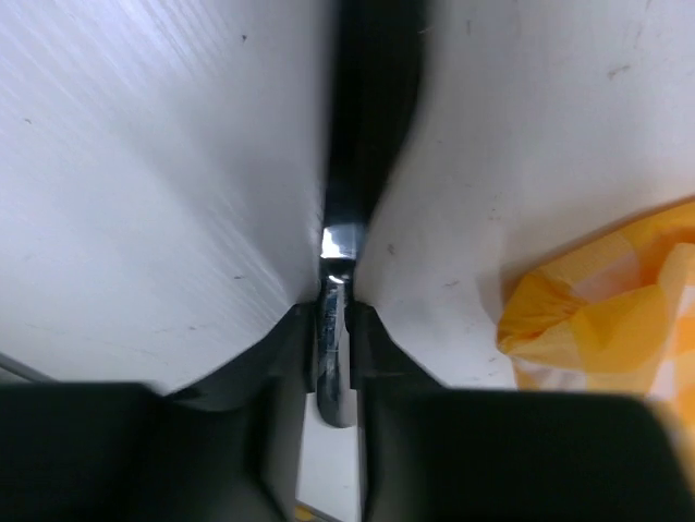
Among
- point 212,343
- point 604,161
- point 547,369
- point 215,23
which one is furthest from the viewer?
point 212,343

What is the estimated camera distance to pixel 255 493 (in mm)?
68

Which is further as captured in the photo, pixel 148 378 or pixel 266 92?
pixel 148 378

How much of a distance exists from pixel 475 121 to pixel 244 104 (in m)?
0.05

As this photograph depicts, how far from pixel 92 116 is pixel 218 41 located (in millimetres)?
35

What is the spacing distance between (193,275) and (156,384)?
7.7 centimetres

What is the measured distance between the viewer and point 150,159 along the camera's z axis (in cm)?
10.4

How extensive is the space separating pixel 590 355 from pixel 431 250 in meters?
0.05

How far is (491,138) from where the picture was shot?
0.327 ft

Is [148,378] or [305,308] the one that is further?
[148,378]

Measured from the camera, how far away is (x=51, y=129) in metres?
0.10

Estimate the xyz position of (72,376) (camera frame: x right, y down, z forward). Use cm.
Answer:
(-11.7, 4.9, 17.9)

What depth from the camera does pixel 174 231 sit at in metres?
0.12

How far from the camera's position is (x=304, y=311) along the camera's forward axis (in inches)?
5.24

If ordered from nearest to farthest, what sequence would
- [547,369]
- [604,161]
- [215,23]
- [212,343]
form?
[215,23] < [604,161] < [547,369] < [212,343]

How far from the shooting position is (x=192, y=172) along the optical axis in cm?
10.7

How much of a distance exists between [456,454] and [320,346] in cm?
11.9

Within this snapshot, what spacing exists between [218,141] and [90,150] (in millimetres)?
31

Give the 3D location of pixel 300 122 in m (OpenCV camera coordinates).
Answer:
(-0.011, -0.031, 0.097)

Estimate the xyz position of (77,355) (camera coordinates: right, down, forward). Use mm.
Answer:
(-107, 37, 167)

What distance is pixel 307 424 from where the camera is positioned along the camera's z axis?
0.21 metres

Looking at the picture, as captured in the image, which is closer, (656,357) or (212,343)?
(656,357)

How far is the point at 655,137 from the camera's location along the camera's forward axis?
99mm
